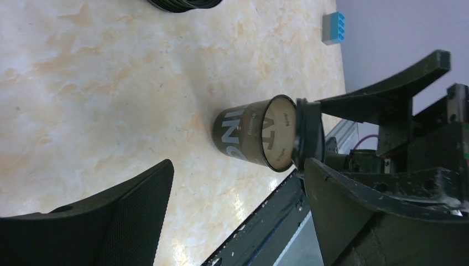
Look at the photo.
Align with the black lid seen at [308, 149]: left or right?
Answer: right
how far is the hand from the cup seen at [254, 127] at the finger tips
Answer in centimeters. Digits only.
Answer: 10.8
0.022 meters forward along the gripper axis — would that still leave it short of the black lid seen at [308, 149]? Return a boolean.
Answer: True
